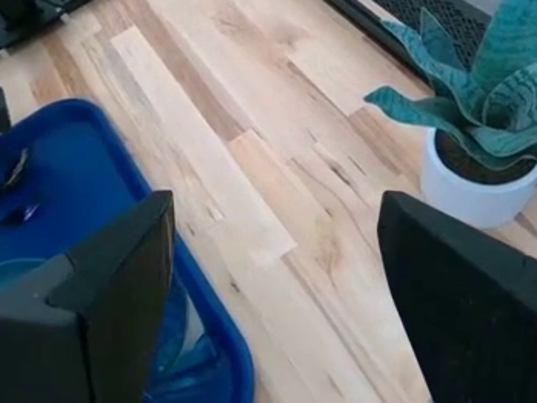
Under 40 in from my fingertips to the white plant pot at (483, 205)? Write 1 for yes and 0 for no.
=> 1
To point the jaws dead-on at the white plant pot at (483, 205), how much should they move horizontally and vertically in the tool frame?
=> right by 8.2 in, down by 6.1 in
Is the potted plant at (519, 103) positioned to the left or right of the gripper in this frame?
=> right
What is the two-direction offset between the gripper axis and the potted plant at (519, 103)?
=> right by 8.0 in, down by 2.1 in
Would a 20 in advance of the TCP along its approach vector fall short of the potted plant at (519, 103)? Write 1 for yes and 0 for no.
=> 0
